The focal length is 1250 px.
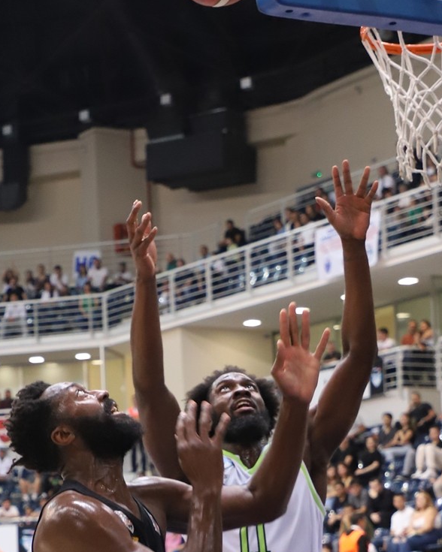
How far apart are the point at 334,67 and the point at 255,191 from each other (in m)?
3.79

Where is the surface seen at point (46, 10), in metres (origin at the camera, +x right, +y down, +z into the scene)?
(-3.52, -5.37, 25.51)

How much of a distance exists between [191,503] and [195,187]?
26469mm

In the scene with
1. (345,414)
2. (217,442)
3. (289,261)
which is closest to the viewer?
(217,442)

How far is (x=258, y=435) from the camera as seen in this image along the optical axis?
14.9ft

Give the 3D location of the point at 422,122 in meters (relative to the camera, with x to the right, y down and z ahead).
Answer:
(1.15, -0.88, 7.22)

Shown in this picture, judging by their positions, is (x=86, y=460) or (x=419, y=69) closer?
(x=86, y=460)

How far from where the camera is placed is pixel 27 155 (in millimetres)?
31843

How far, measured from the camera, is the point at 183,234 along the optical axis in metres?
30.2

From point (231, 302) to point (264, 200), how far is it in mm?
4757

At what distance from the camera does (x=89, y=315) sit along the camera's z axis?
28217 millimetres

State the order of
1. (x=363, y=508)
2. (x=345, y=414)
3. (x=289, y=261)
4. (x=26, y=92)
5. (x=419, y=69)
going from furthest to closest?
(x=26, y=92)
(x=289, y=261)
(x=363, y=508)
(x=419, y=69)
(x=345, y=414)

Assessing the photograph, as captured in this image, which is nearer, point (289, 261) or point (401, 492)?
point (401, 492)

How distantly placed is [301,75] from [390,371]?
8.47m

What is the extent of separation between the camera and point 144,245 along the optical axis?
4498 millimetres

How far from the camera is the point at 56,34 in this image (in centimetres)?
2625

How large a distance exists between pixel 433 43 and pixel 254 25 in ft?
62.5

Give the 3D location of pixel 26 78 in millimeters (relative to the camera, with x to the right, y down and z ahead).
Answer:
(-4303, -4375, 27900)

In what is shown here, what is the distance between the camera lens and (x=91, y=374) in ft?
101

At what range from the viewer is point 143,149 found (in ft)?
104

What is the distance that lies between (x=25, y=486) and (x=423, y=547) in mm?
11739

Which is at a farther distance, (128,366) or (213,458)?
(128,366)

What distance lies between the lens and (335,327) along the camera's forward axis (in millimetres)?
26810
